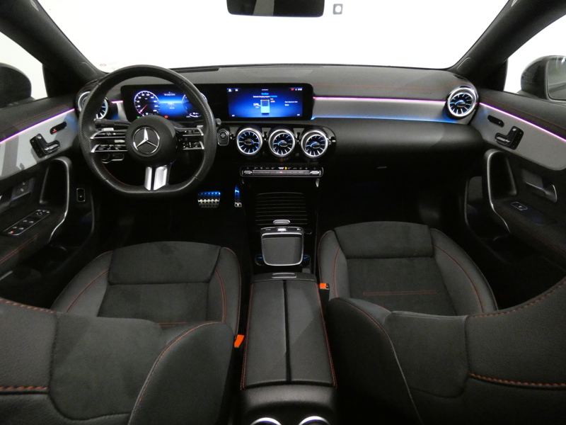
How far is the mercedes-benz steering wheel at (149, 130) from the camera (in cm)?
90.5
